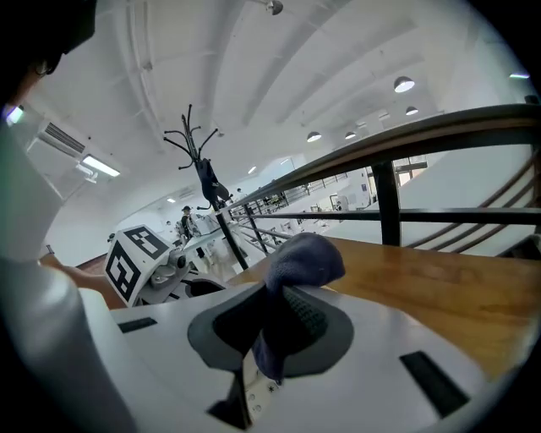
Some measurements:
Give me the range from the camera to pixel (298, 128). (in centimetres)
515.6 centimetres
Give me the range from the camera to pixel (385, 253). (in centimetres)
25.6 centimetres
Give me the range from the camera to pixel (378, 188). (in centimetres)
30.7 centimetres
Give me the range from the camera to pixel (247, 120). (in centimetres)
415.6 centimetres
Give me the range from the camera to pixel (207, 167). (in centimetres)
71.9 centimetres
Give me the range from the camera to pixel (234, 133). (in centimetres)
428.7 centimetres
I want to know how far pixel (344, 284) is from the camera. (in centimetres)
24.5 centimetres
